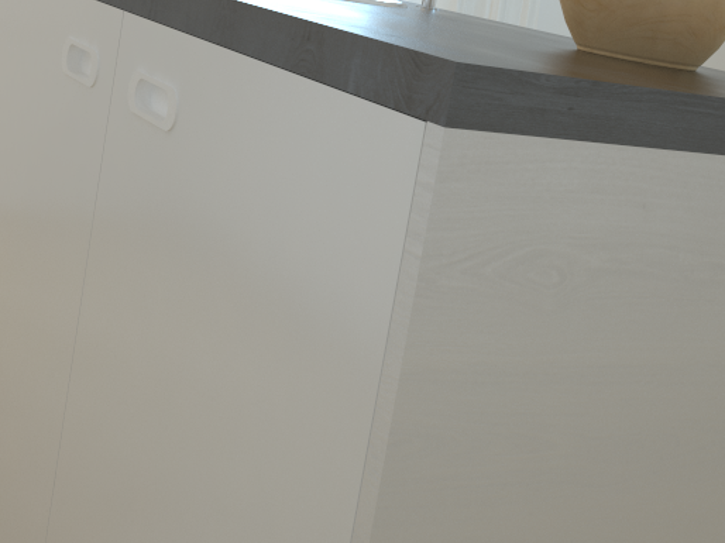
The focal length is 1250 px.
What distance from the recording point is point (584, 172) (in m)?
0.80

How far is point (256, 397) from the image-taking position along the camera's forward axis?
95 centimetres

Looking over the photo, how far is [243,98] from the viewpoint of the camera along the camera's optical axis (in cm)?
99

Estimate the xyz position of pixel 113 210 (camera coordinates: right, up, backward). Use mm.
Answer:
(-245, 60, -1237)

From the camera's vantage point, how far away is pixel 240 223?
38.7 inches

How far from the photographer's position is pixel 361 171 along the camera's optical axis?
2.70 ft

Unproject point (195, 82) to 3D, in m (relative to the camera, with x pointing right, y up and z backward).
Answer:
(-0.14, 0.16, -1.07)

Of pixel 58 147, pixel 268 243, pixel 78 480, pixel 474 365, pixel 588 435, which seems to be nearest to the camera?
pixel 474 365

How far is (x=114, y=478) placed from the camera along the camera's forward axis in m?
1.20

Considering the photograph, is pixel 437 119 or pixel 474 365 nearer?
pixel 437 119

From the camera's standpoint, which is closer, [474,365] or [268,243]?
[474,365]

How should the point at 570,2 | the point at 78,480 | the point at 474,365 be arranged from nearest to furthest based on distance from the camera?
the point at 474,365 → the point at 570,2 → the point at 78,480

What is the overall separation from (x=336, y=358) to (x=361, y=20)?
327mm

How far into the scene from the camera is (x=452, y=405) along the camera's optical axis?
80 centimetres

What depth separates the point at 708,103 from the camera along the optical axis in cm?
84

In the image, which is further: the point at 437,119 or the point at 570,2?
the point at 570,2

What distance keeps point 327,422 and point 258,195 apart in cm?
20

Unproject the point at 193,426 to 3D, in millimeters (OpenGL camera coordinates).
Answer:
(-137, -125, -1046)

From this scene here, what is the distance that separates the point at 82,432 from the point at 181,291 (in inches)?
11.0

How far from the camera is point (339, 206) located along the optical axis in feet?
2.78

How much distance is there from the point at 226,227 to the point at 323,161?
164mm

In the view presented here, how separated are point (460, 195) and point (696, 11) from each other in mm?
481

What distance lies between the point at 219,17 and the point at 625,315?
0.42m
